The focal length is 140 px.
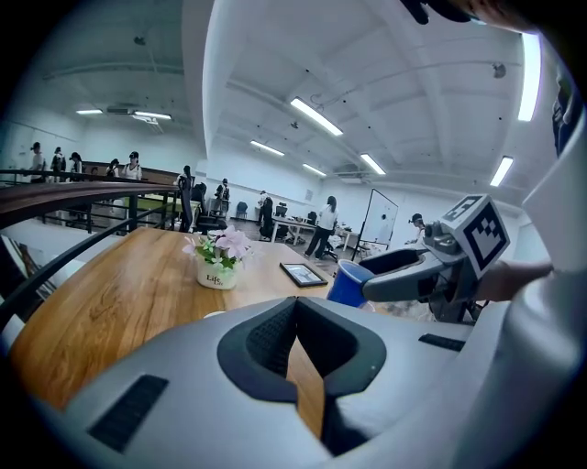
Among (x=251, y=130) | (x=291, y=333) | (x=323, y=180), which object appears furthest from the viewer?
(x=323, y=180)

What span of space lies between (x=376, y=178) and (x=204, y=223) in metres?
5.811

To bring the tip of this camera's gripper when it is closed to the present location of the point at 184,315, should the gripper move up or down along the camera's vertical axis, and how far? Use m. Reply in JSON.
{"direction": "down", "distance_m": 0.139}

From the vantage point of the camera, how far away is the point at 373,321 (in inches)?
2.39

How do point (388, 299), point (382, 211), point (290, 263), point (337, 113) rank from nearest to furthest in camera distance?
point (388, 299)
point (290, 263)
point (382, 211)
point (337, 113)

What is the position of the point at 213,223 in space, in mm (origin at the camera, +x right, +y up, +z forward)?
(-1408, 160, 2219)

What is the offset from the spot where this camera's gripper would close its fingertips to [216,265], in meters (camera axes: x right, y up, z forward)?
(-0.196, -0.028, 0.199)

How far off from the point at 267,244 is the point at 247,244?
0.614 m

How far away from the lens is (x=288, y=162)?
5921 mm

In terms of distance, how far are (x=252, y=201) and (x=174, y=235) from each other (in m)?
5.375

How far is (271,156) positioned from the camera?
557.9 centimetres

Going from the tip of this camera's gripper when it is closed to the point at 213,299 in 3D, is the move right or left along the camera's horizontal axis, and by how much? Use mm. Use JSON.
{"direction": "left", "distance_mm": 230}

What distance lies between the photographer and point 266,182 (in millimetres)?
5770

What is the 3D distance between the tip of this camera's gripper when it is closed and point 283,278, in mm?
485

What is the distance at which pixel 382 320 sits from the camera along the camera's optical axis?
0.061 metres

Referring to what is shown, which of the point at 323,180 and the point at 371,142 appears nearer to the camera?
the point at 371,142

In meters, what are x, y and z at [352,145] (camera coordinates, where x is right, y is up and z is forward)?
(1.896, 2.819, 3.844)

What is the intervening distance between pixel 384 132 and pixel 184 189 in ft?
14.803

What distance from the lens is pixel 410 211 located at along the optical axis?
13.174 feet

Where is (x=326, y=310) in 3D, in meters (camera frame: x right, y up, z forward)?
(0.021, -0.050, 0.081)

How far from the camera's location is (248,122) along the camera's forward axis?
3630 mm

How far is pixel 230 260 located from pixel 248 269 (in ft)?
0.716

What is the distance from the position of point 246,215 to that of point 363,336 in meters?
6.162

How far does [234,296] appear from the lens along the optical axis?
0.372 metres

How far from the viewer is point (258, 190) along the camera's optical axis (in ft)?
18.741

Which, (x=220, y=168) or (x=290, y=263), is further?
(x=220, y=168)
